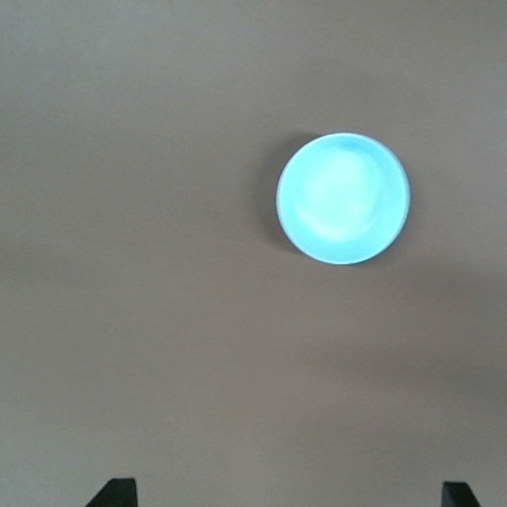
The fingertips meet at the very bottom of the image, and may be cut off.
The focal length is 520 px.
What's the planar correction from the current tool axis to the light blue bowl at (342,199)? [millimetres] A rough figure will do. 27 right; 123 up
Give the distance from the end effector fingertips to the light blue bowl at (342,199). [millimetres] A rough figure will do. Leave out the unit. 386
